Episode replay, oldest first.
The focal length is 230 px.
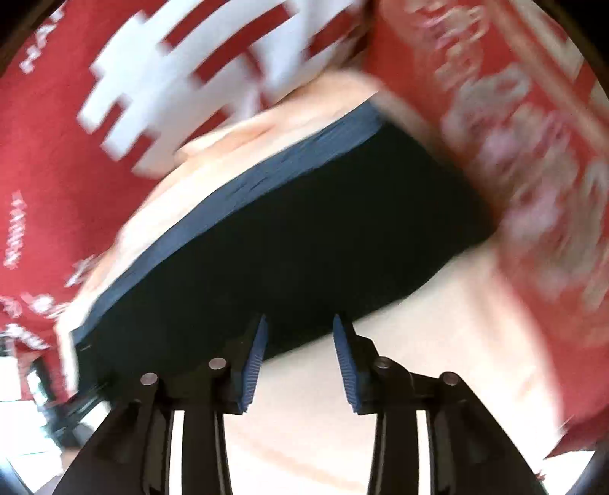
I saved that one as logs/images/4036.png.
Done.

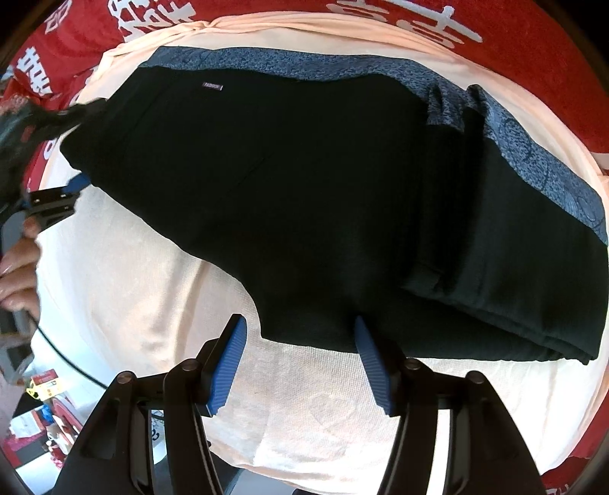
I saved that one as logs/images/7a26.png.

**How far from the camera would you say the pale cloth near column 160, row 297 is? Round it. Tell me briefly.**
Depth: 17 centimetres.

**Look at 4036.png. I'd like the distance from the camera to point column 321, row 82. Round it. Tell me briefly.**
18 centimetres.

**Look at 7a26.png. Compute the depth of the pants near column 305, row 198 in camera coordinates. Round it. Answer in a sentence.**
It's 12 centimetres away.

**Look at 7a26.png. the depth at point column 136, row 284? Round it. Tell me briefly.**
Maybe 17 centimetres.

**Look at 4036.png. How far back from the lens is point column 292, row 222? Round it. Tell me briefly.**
Maybe 16 centimetres.

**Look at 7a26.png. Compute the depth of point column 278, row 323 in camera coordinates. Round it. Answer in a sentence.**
The camera is 12 centimetres from point column 278, row 323.

